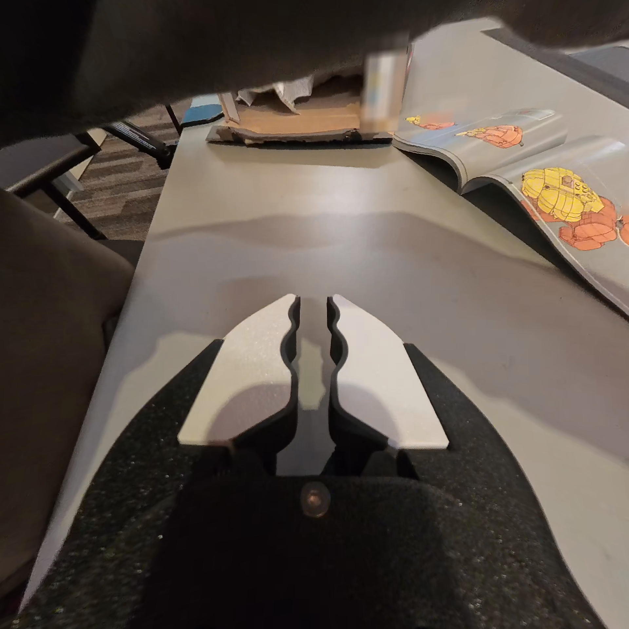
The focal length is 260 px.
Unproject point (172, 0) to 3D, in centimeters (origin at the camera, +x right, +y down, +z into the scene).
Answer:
(-4.4, -9.8, 8.3)

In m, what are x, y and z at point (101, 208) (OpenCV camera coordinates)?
(-1.441, -0.714, 1.784)

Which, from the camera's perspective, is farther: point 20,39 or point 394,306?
point 394,306

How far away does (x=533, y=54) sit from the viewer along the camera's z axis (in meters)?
0.43

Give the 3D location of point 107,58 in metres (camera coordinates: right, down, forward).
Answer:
(-0.073, -0.090, 0.093)

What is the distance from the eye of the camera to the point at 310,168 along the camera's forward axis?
1.037 ft

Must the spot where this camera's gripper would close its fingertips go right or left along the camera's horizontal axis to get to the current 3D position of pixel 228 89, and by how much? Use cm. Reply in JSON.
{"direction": "left", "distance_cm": 3.4}

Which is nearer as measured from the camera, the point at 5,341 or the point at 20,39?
the point at 20,39

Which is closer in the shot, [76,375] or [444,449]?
[444,449]

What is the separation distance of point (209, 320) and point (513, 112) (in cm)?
39.3

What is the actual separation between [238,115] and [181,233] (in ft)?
0.78

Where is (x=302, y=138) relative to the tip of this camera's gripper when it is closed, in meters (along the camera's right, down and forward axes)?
(-0.015, -0.213, 0.186)

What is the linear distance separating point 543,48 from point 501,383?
2.020ft

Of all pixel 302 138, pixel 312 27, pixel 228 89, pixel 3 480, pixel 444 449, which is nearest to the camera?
pixel 444 449

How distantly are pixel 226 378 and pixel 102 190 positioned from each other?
2.56 m

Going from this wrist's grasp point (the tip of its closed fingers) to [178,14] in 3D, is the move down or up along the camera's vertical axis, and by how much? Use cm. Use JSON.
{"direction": "up", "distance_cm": 8.7}

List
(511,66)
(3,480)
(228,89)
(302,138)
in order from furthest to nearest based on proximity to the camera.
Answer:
(511,66) > (302,138) > (3,480) > (228,89)

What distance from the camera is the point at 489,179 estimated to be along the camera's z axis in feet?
0.74

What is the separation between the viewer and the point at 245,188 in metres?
0.31

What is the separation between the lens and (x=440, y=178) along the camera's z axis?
0.28 m

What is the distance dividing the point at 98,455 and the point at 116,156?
2941mm

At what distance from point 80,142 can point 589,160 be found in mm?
843

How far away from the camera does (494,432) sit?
2.65 inches

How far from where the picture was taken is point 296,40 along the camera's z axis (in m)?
0.09

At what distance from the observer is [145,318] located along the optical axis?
219 millimetres

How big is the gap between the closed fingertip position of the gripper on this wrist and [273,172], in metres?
0.24

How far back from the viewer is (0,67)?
9.3cm
